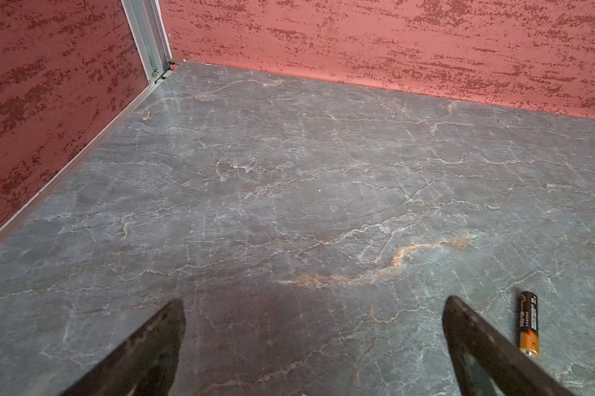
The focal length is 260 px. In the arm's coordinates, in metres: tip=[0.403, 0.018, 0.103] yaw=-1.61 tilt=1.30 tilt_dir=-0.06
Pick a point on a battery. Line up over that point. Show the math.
Battery: at (527, 297)
Spot straight below the gripper: (296, 377)
Error right in the image ≈ 0.174 m
Error up in the image ≈ 0.046 m
Image right, in the arm's axes = (cos(yaw), sin(yaw)) = (cos(-1.61), sin(-1.61)) = (-0.039, -0.999)
Image up, in the arm's axes = (-sin(yaw), cos(yaw)) = (0.999, -0.039)
Move = error right × image right + error up × image up = 0.174 × (-0.039, -0.999) + 0.046 × (0.999, -0.039) = (0.039, -0.176) m
Target = tip + move = (0.403, 0.018) + (0.039, -0.176) = (0.442, -0.158) m
Distance to move = √(0.039² + (-0.176)²) = 0.180 m
Lined up before the move (within 0.02 m)? 0.180 ≥ 0.02, so no
